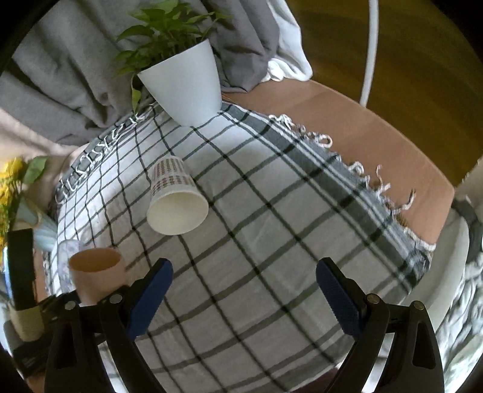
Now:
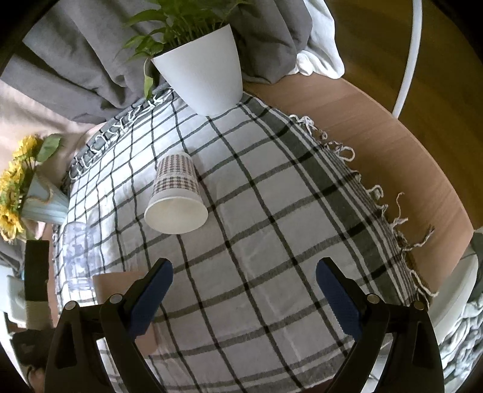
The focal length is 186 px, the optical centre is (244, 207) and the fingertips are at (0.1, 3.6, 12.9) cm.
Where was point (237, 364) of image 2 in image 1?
[264, 353]
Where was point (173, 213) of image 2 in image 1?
[174, 210]
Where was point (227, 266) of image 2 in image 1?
[234, 255]
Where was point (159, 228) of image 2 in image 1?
[161, 229]
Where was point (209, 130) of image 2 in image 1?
[195, 138]
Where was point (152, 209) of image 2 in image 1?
[154, 208]
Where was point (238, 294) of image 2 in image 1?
[250, 280]
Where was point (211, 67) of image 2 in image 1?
[194, 79]
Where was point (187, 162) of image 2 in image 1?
[181, 164]
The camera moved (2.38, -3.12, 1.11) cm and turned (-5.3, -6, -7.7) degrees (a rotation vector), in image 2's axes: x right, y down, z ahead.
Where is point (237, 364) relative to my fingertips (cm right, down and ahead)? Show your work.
Match in image 1: (264, 353)
Lens distortion: too large to triangulate
Depth ~ 15.0 cm
Right of the camera ~ -0.7 cm
Down from the camera ~ 17.3 cm
From the fingertips = (right, down, depth) - fingertips = (-0.7, 17.3, 15.0) - (0.1, 3.6, 12.9) = (-0.8, 13.7, 2.1) cm
Would the fingertips close on that exact spot? no
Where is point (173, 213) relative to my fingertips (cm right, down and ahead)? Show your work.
Match in image 1: (174, 210)
Lens distortion: small
With the camera's turn undone = (174, 210) rotated by (5.3, 6, 7.7) degrees = (196, 185)
Disparity in y = 185 - 213 = -28 px
Pixels from centre = 185 - 207 = -22 px
Depth = (focal length * move down - pixels from centre * move ahead) / disparity = (186 * (-3.12) - (-22) * 1.11) / (-28) = (-580.32 - (-24.42)) / (-28) = -555.9 / (-28) = 19.9 cm
Right of the camera ~ -8.0 cm
Down from the camera ~ 0.7 cm
From the fingertips = (right, down, depth) - fingertips = (-8.0, 0.7, 19.9) - (0.1, 3.6, 12.9) = (-8.1, -2.9, 7.0) cm
Would the fingertips close on that exact spot? no
